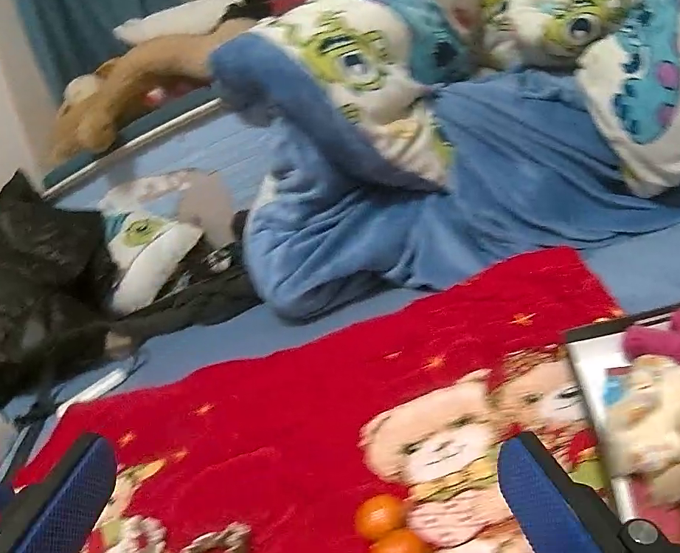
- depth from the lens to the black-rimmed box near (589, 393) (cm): 32.5
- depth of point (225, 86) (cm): 81.9
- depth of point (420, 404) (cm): 45.7
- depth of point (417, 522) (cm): 32.1
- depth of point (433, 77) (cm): 79.9
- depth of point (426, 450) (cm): 39.7
